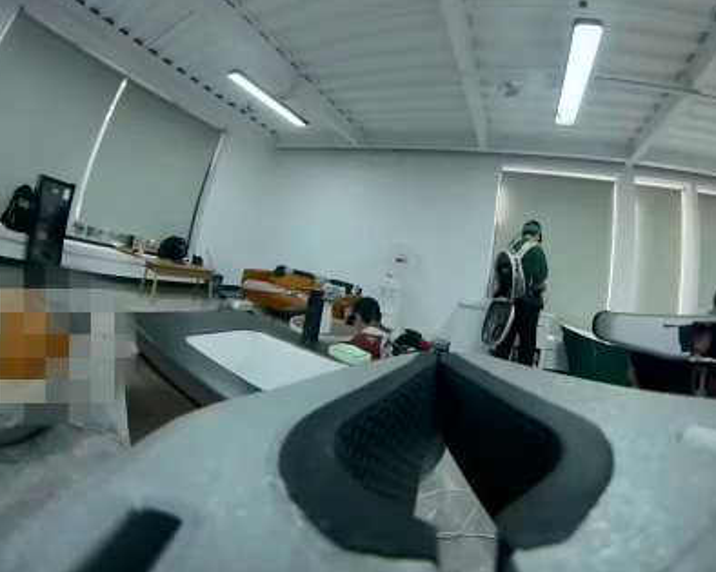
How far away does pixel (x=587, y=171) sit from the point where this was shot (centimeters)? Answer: Approximately 258 cm
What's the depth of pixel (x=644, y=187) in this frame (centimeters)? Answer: Approximately 221 cm
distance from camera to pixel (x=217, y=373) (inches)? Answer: Approximately 26 in
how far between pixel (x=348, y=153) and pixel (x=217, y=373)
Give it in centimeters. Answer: Approximately 431 cm
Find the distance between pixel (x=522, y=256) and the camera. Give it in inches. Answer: Approximately 91 in
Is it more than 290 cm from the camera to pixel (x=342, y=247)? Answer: Yep
